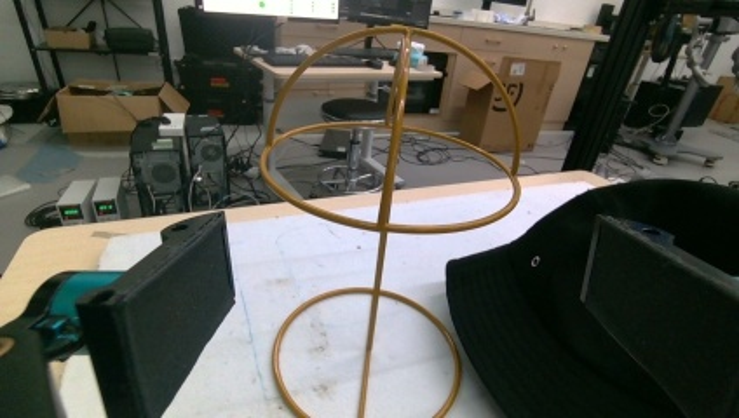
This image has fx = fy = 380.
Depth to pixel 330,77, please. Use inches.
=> 57.6 in.
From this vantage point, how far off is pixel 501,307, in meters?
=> 0.325 m.
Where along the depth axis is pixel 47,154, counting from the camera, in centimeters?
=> 209.0 cm.
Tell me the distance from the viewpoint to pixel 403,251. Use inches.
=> 18.4 in.
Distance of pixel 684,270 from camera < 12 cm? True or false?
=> True.
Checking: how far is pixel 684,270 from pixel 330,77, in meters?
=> 1.507 m.
